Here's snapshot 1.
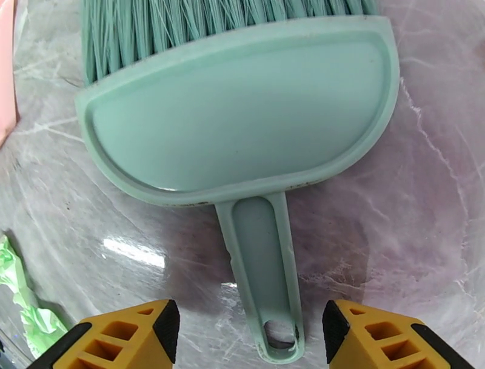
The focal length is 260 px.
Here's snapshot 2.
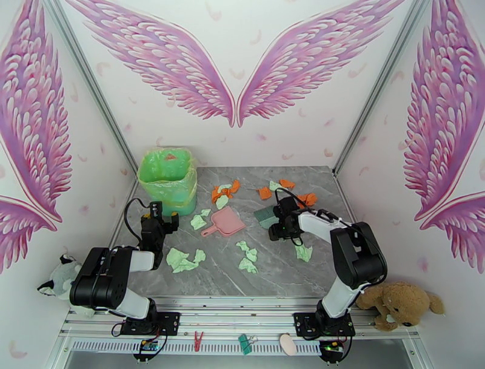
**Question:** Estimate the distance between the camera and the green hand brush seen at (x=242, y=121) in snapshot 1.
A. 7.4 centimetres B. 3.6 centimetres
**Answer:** A

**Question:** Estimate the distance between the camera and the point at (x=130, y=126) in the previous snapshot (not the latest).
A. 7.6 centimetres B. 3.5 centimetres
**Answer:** A

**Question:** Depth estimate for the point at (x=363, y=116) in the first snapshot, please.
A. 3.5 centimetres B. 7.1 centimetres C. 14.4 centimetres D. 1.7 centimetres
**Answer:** B

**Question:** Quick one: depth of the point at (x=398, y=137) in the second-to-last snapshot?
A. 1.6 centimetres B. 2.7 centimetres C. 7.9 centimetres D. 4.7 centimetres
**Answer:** C

